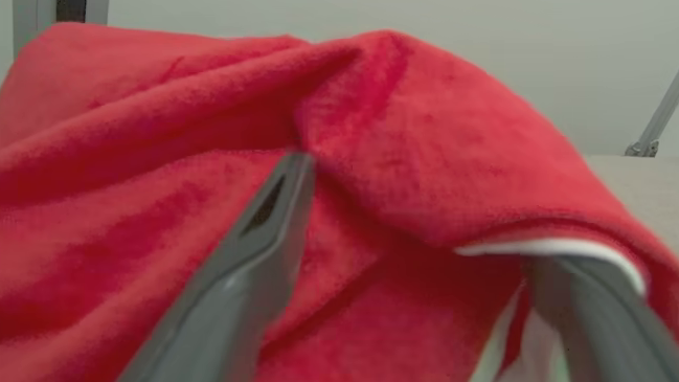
- In this image, is pixel (301, 3) over 400 mm away from the camera?
- Yes
- Depth to pixel (548, 8), please. Tell me briefly.
- Somewhere near 751 mm.
- From pixel (134, 142), how far is pixel (484, 19)? Tell me briefly.
- Looks like 690 mm.
